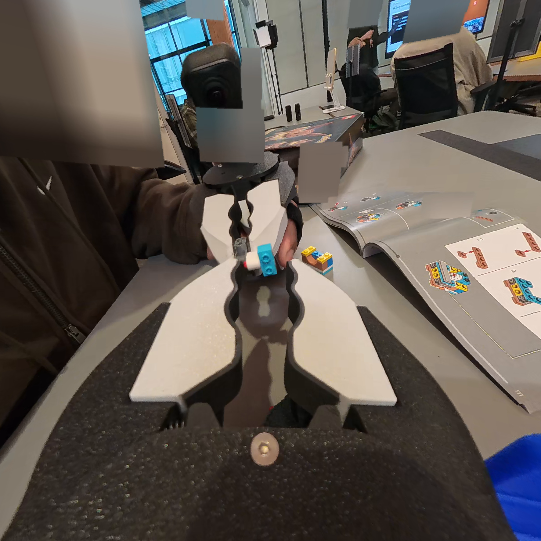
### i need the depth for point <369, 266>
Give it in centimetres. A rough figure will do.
27cm

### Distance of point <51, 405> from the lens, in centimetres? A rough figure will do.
21cm

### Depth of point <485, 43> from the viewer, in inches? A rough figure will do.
180in

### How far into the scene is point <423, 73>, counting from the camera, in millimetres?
1690mm

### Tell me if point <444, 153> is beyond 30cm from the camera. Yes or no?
Yes

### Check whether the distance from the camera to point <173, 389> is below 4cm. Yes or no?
No

